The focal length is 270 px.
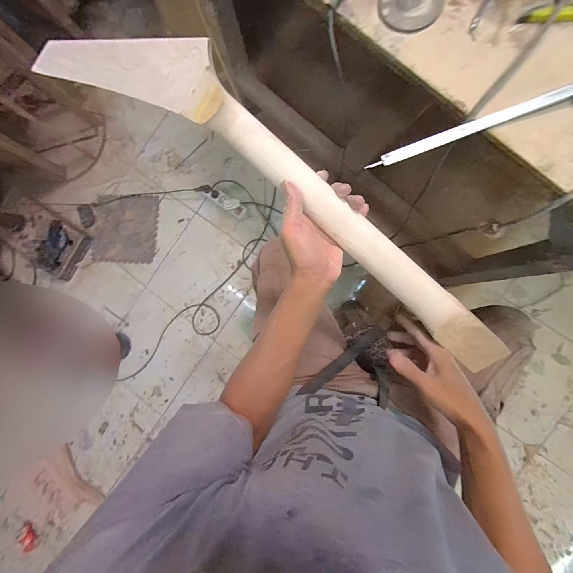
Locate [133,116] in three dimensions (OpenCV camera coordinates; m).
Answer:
(-0.665, -0.739, 1.155)

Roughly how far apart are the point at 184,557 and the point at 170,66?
0.41 metres

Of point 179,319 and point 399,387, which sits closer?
point 399,387

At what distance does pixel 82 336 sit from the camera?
1.21 metres

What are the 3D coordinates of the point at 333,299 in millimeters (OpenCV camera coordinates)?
(184, 49, 1037)

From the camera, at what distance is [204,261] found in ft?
3.77

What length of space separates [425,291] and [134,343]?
1189 millimetres

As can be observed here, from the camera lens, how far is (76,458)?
44.82 inches

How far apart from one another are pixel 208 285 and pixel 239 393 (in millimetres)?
845

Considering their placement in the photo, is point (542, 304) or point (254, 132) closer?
point (254, 132)

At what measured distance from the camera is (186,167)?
3.873 ft

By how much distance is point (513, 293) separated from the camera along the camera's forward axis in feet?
3.09

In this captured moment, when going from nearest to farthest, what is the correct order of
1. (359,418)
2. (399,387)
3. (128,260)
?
(359,418), (399,387), (128,260)

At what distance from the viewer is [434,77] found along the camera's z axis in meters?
0.37

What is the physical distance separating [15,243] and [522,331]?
1844 millimetres

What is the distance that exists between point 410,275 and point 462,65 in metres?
0.30

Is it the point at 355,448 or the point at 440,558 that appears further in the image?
the point at 355,448

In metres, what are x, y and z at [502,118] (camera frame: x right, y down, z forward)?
(0.284, -0.221, 0.349)

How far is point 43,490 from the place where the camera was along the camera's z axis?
3.758 feet

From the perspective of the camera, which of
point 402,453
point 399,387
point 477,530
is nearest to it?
point 477,530

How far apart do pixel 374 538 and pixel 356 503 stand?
0.03m

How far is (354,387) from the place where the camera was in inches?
18.16

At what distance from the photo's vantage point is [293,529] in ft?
0.59
